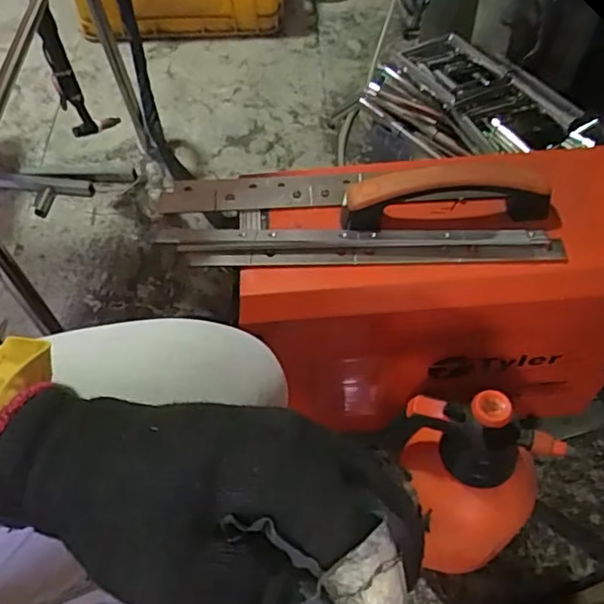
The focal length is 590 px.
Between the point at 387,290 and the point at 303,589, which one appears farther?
the point at 387,290

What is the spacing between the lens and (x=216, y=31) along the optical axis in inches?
59.00

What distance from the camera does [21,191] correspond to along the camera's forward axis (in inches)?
47.58

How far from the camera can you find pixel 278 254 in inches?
22.66

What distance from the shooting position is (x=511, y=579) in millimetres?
733

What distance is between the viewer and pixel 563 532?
0.77 metres

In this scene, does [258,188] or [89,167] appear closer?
[258,188]

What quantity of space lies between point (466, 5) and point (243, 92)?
0.52 metres

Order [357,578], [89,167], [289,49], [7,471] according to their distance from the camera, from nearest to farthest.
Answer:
[357,578] → [7,471] → [89,167] → [289,49]

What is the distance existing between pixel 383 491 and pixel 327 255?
37.1cm

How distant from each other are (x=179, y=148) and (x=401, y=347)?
84.0cm

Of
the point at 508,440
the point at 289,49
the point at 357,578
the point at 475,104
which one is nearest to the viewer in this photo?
the point at 357,578

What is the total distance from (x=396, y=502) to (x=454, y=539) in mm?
421

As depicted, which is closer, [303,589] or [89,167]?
[303,589]

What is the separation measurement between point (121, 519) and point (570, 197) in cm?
51.9

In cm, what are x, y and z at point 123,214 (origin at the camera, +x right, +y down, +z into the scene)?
(-34.9, -17.1, 115.2)

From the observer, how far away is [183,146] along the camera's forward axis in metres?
1.26

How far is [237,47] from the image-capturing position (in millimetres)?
1496

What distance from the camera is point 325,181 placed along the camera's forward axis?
0.62m

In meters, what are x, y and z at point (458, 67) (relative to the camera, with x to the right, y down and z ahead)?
(0.252, -0.378, 0.947)

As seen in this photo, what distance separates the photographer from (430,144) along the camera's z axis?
0.92m

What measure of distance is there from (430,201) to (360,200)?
0.285ft

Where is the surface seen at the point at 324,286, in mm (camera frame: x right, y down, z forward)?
(22, -15, 562)
